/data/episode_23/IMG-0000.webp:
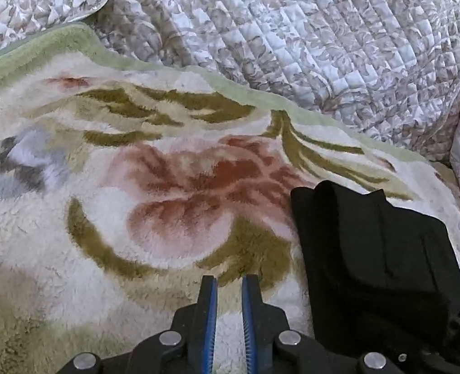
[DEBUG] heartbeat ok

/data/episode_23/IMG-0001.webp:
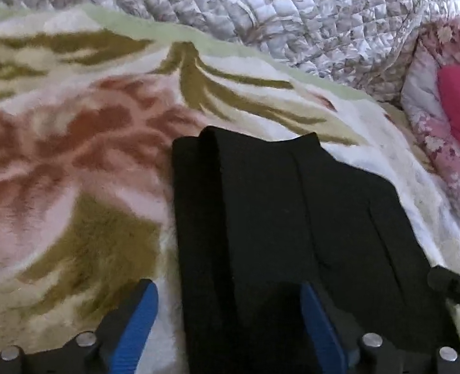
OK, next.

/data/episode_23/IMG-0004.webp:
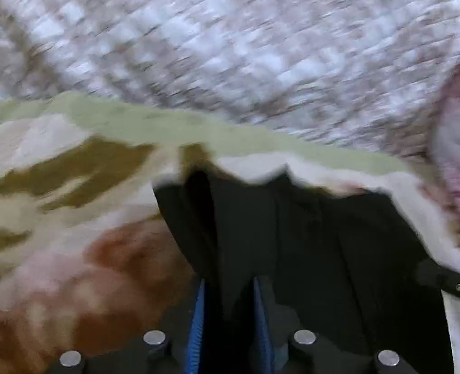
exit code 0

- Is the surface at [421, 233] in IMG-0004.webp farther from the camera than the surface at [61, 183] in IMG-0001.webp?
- yes
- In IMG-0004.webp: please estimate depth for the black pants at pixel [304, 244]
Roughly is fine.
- 169 mm
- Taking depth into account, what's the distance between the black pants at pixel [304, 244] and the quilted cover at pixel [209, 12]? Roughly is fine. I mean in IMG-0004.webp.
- 282 mm
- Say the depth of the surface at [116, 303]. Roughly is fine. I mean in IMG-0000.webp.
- 139 mm
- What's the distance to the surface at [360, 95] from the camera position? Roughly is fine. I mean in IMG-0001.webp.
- 450 mm
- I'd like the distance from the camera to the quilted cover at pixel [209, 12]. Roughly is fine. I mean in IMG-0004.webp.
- 288 mm
